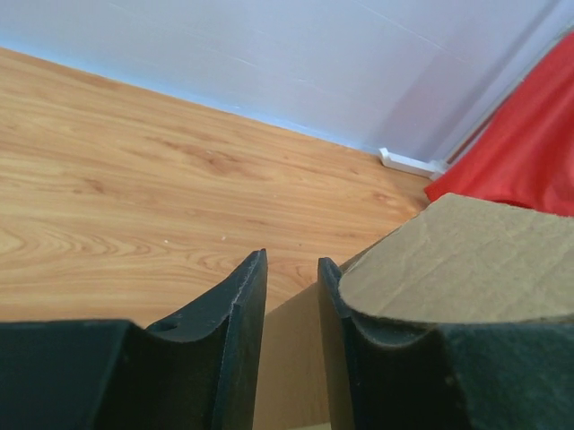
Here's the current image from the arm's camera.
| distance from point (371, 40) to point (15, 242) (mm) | 584 |
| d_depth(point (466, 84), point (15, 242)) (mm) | 429 |
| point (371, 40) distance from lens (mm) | 602 |
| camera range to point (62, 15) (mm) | 467 |
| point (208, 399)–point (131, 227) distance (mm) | 327 |
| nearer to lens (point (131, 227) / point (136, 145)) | point (131, 227) |
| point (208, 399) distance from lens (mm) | 61 |
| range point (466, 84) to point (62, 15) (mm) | 718 |
